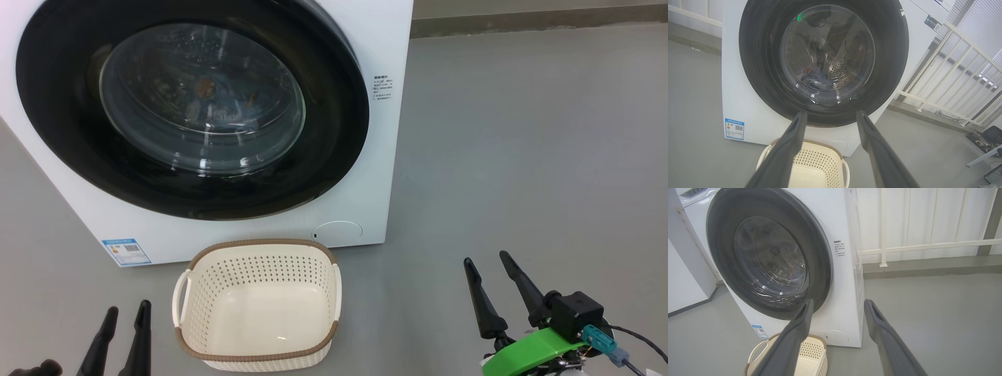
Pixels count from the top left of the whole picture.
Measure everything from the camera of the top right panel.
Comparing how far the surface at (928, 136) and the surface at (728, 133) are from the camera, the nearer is the surface at (728, 133).
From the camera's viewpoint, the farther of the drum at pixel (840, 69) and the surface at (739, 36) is the drum at pixel (840, 69).
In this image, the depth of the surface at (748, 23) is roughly 11.4 in.
